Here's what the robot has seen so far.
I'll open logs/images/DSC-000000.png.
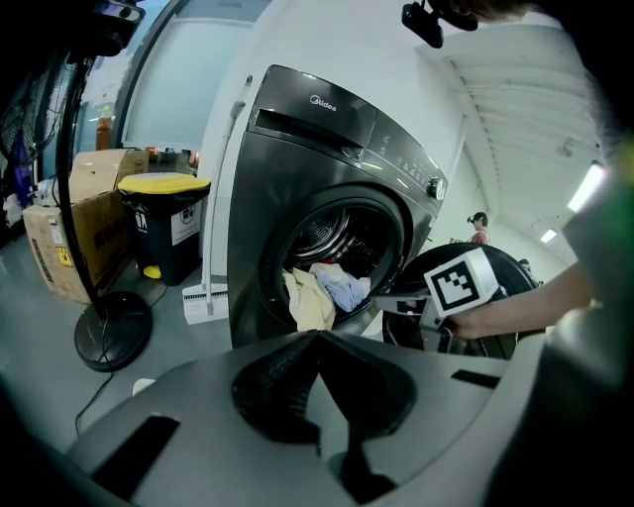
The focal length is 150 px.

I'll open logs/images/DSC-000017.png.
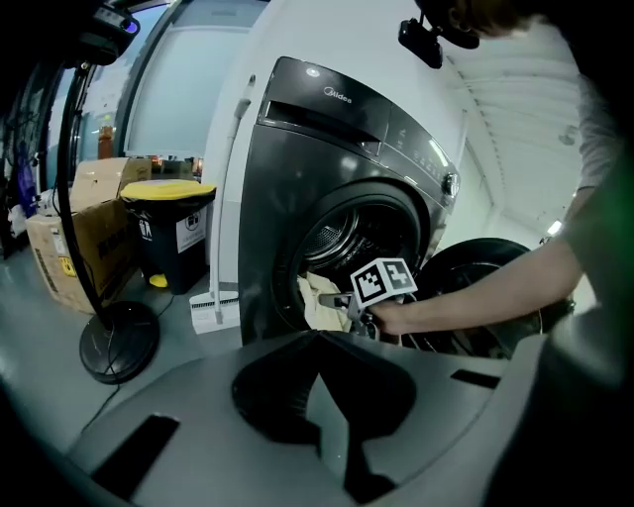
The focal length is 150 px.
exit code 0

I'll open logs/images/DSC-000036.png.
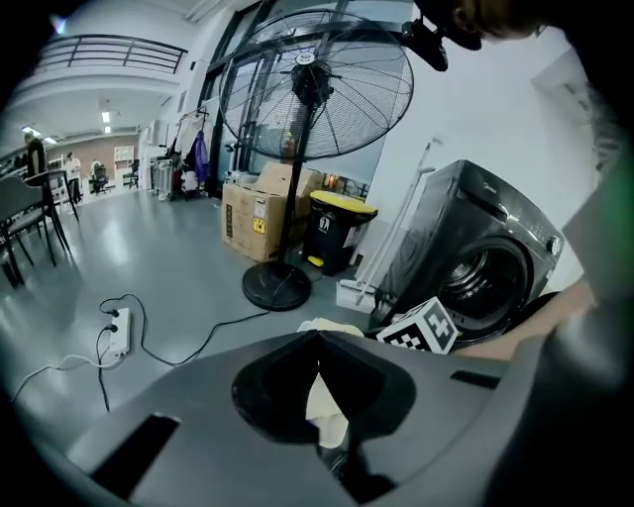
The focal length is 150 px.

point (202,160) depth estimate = 179.9 cm
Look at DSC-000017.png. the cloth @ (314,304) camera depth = 37.2 cm
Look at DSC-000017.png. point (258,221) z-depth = 22.9 cm
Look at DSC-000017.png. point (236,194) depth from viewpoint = 76.2 cm
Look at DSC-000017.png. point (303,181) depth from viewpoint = 21.5 cm
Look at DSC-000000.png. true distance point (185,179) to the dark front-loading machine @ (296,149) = 73.7 cm
